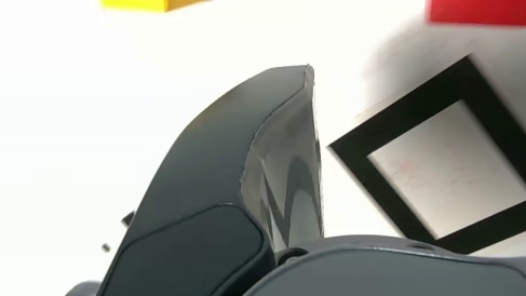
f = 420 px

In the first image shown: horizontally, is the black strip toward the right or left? Right
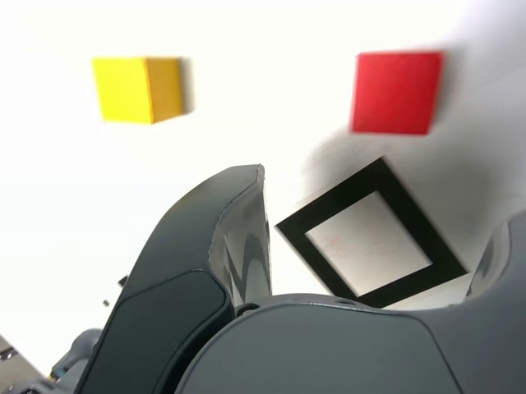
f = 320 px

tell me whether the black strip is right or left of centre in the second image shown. Right
